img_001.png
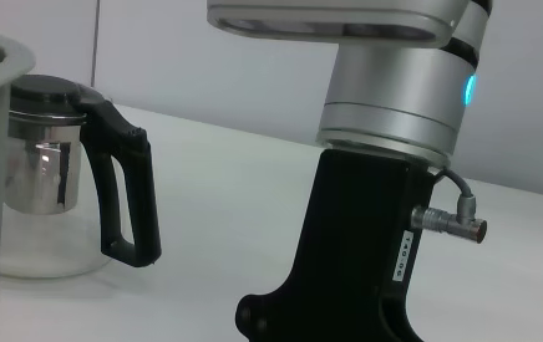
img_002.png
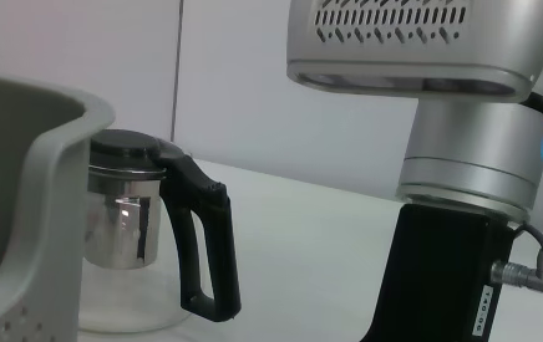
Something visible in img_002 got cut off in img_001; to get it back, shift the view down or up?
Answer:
up
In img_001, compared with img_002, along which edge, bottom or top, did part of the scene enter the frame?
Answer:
bottom
